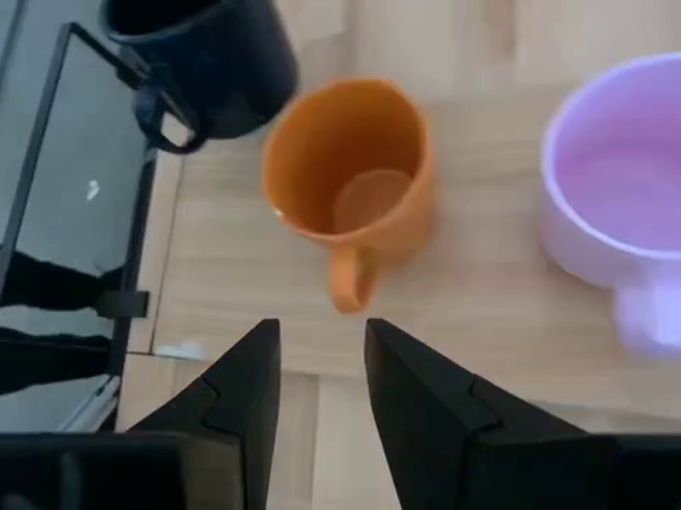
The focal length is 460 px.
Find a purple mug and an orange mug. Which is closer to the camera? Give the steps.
Purple mug: pixel (644, 169), depth ≈ 24.3 cm
Orange mug: pixel (353, 169), depth ≈ 30.4 cm
Comparison: 24.3 < 30.4
Answer: purple mug
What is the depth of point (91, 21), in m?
1.981
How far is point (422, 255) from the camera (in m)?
0.297
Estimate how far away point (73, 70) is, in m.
1.881
